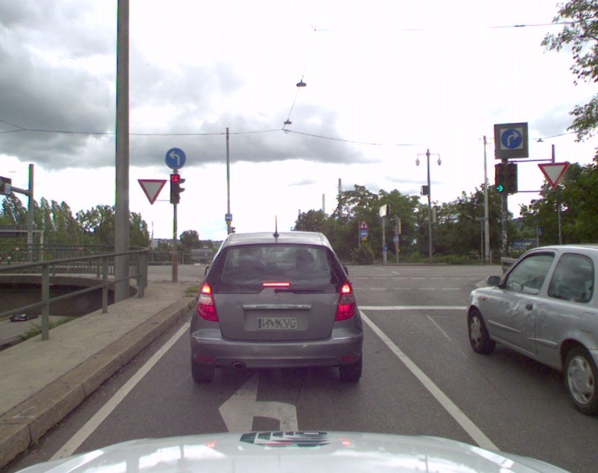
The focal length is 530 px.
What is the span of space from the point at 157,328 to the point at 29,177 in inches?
1515

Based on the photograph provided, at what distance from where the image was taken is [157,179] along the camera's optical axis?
50.0 ft

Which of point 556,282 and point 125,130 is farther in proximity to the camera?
point 125,130

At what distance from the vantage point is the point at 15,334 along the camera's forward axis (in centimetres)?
4971

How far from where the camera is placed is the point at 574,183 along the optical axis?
17.4 meters

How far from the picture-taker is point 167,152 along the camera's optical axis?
15.3m

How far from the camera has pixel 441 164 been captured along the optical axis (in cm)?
2975

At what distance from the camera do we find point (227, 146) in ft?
153

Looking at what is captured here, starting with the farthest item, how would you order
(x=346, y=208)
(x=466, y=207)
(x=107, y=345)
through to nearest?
(x=346, y=208) → (x=466, y=207) → (x=107, y=345)

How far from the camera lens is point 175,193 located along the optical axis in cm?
1512

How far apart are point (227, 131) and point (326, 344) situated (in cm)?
4320

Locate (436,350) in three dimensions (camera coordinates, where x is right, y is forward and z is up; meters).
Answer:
(1.77, 7.07, -1.46)

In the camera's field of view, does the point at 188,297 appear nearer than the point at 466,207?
Yes

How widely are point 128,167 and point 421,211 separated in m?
48.6

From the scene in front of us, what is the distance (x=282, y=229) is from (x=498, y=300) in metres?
2.62

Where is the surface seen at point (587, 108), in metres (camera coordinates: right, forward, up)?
(10.25, 19.45, 4.53)

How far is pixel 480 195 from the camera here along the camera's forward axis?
164ft

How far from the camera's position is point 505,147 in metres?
15.6

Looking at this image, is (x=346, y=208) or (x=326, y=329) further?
(x=346, y=208)

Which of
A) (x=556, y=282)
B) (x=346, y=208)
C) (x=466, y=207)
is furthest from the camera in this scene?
(x=346, y=208)

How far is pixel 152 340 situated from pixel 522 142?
12364 mm

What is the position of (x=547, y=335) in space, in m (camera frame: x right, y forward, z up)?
(2.32, 5.13, -0.91)

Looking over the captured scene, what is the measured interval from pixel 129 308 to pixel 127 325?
189 centimetres
